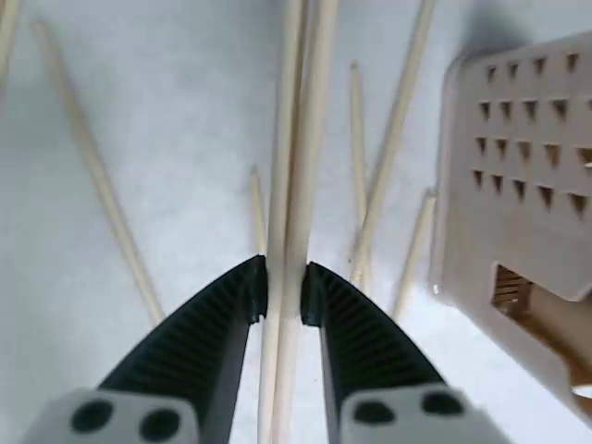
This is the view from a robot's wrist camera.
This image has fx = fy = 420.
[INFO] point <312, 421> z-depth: 25.9cm
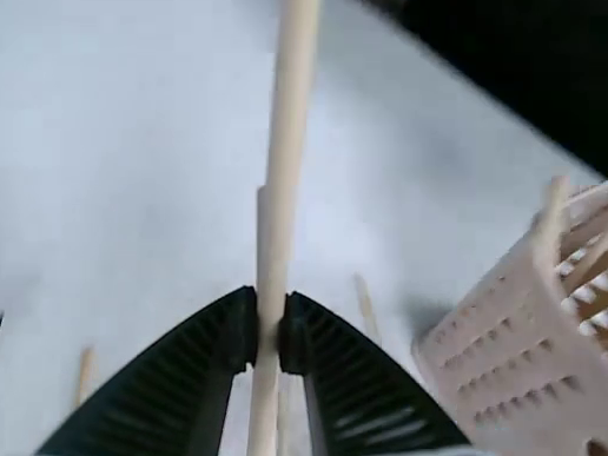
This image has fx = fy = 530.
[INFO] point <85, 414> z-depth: 9.1cm
